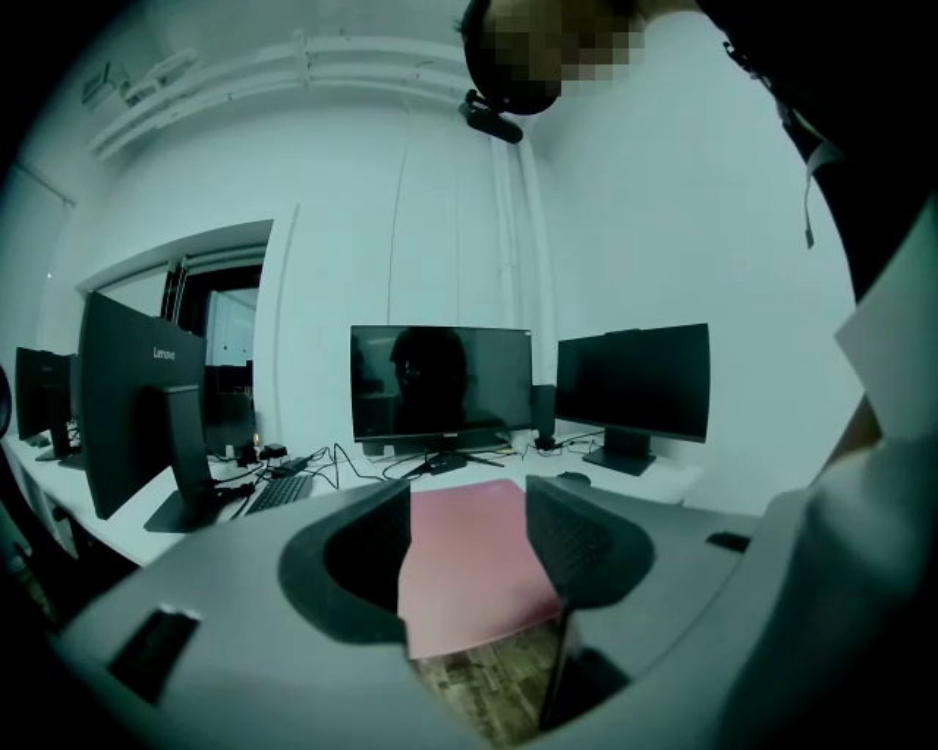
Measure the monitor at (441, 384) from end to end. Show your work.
Real size: about 61.5 cm
Endpoints: (352, 384), (531, 384)
Size in the image = 531 - 352 = 179 px
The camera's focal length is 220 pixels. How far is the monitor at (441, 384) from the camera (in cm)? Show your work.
Distance from the camera = focal length * real size / size in the image = 220 * 61.5 / 179 = 75.6 cm
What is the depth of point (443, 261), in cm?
95.0
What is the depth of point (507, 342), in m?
0.78
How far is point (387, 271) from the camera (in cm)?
87.0
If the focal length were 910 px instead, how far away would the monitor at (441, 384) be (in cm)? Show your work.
Distance from the camera = focal length * real size / size in the image = 910 * 61.5 / 179 = 312.7 cm
